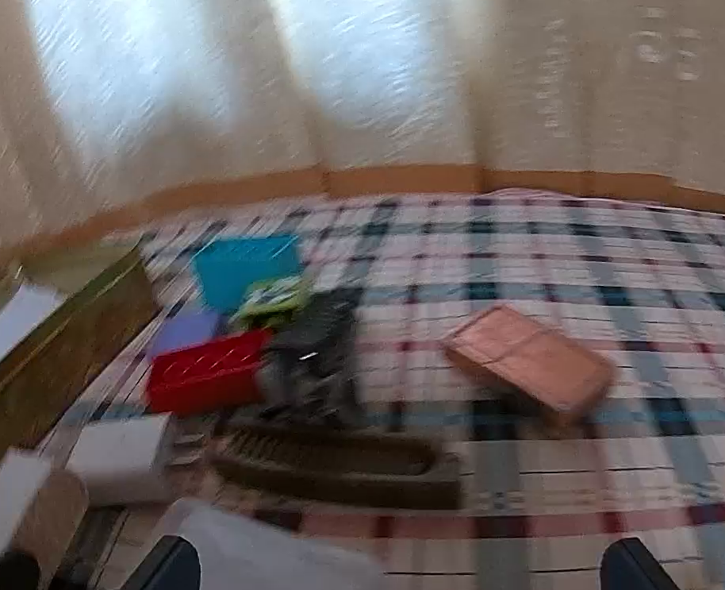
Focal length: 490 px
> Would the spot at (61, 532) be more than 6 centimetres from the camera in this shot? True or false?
true
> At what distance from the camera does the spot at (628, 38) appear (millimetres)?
339 millimetres
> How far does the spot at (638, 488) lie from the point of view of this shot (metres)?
0.150 metres
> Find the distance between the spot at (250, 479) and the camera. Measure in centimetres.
17.6 centimetres
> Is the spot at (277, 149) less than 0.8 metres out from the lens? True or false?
true
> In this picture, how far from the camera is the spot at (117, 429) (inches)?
7.5 inches
